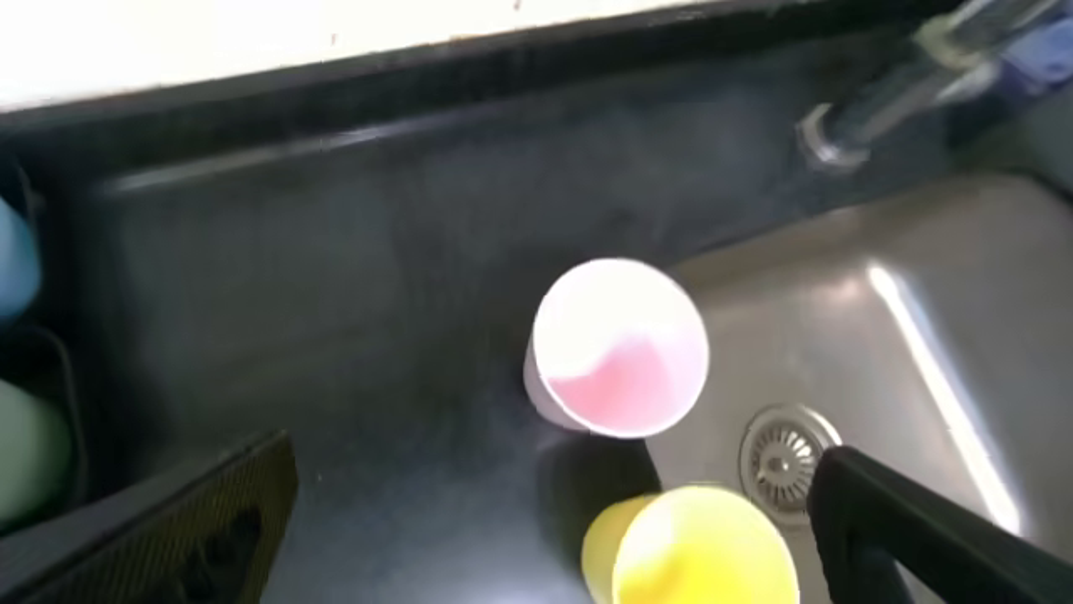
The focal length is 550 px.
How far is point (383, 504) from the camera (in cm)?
27.0
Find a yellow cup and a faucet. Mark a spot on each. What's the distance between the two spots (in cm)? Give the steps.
Yellow cup: at (713, 537), depth ≈ 23.5 cm
Faucet: at (956, 44), depth ≈ 30.2 cm
Offset in the image plane ≈ 29.4 cm
Depth offset = 30.2 - 23.5 = 6.7 cm
Total distance = √(offset in the image plane² + depth offset²) = √(29.4² + 6.7²) = 30.2 cm
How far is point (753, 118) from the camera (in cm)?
41.8
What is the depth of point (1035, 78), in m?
0.420
